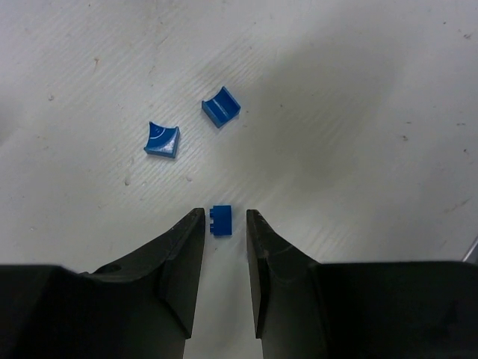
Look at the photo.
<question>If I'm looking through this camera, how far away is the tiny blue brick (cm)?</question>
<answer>Approximately 15.6 cm.</answer>
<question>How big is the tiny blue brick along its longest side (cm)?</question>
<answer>It's 1.7 cm long.</answer>
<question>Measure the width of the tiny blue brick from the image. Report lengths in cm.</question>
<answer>That'd be about 1.1 cm.</answer>
